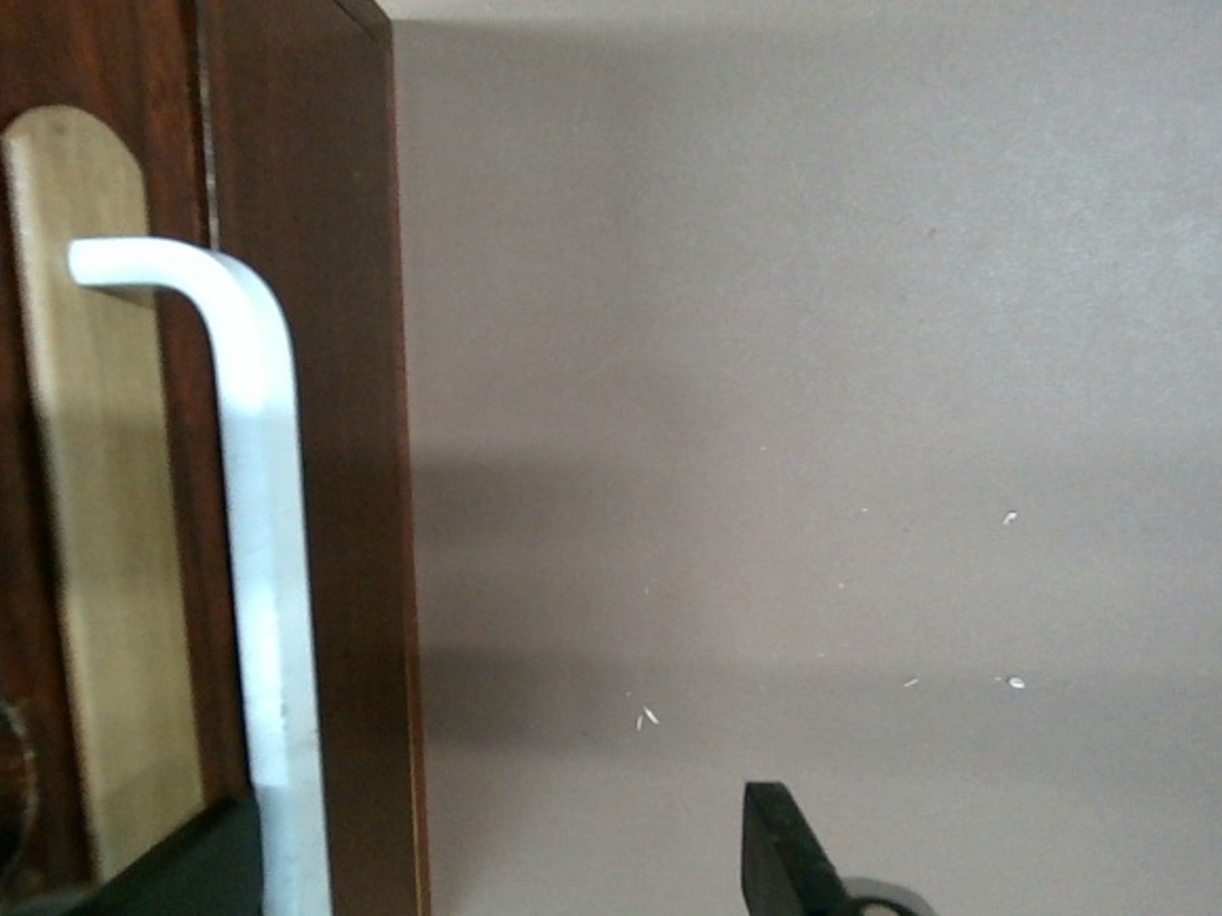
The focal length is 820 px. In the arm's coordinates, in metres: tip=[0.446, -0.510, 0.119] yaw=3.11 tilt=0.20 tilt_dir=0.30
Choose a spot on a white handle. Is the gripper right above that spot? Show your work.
White handle: pixel (247, 332)
Going straight down, the gripper lands at: (594, 635)
Gap right in the image: about -0.032 m
Gap up in the image: about 0.096 m
Image right, in the arm's axes = (cos(yaw), sin(yaw)) = (cos(3.11), sin(3.11)) = (-1.000, 0.032)
Image up, in the arm's axes = (-sin(yaw), cos(yaw)) = (-0.032, -1.000)
Move = gap right * image right + gap up * image up = -0.032 * (-1.000, 0.032) + 0.096 * (-0.032, -1.000) = (0.029, -0.097) m
New position = tip + move = (0.446, -0.510) + (0.029, -0.097) = (0.475, -0.607) m
Length of the move = sqrt(0.029^2 + (-0.097)^2) = 0.101 m
Lined up (within 0.02 m)? 0.101 >= 0.02, so no
